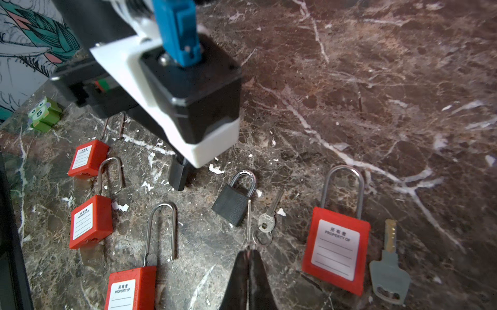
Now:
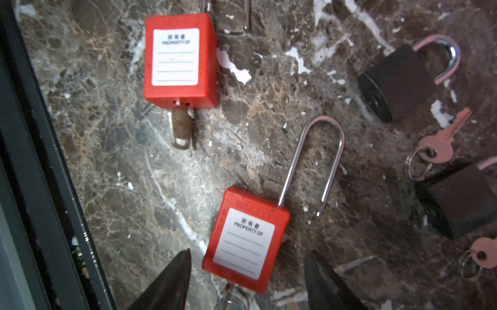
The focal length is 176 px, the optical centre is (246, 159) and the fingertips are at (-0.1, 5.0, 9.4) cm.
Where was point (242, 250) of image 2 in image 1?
[120, 307]
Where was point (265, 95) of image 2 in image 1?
[136, 210]
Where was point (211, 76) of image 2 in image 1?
[106, 218]
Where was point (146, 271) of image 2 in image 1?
out of view
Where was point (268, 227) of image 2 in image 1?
[132, 282]
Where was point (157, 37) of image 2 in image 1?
[75, 216]
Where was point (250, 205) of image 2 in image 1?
[122, 275]
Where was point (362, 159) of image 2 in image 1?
[188, 212]
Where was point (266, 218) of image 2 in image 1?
[130, 277]
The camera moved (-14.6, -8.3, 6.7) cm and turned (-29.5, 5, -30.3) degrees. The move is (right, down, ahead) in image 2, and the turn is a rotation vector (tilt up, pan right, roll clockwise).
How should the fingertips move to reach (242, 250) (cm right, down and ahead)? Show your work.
Same point in image 1: (120, 307)
Lens distortion: small
Without the rotation = (120, 307) rotated by (29.5, -5, 30.3) degrees = (87, 127)
Disparity in x = 87 − 242 = -155 px
Pixels from centre = 87 − 246 = -159 px
Depth = (focal length × move right − pixels from centre × move ahead) / disparity = (176 × (-14.6) − (-159) × 6.7) / (-155) = (-2569.6 − (-1065.3)) / (-155) = -1504.3 / (-155) = 9.7 cm
Right of the camera ≈ -0.2 cm
Down from the camera ≈ 4.7 cm
From the fingertips = (right, down, depth) − fingertips = (-0.2, 4.7, 9.7) − (-0.1, 5.0, 9.4) = (-0.1, -0.3, 0.3) cm
Is that point where the fingertips would close? yes
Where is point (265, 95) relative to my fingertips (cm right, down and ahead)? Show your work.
Same point in image 1: (136, 210)
Lens distortion: small
Without the rotation = (136, 210) rotated by (29.5, -5, 30.3) degrees = (117, 45)
Disparity in x = 117 − 265 = -148 px
Pixels from centre = 117 − 246 = -129 px
Depth = (focal length × move right − pixels from centre × move ahead) / disparity = (176 × (-14.6) − (-129) × 6.7) / (-148) = (-2569.6 − (-864.3)) / (-148) = -1705.3 / (-148) = 11.5 cm
Right of the camera ≈ 1.3 cm
Down from the camera ≈ -4.0 cm
From the fingertips = (right, down, depth) − fingertips = (1.3, -4.0, 11.5) − (-0.1, 5.0, 9.4) = (1.4, -9.0, 2.1) cm
Is that point where the fingertips would close? no
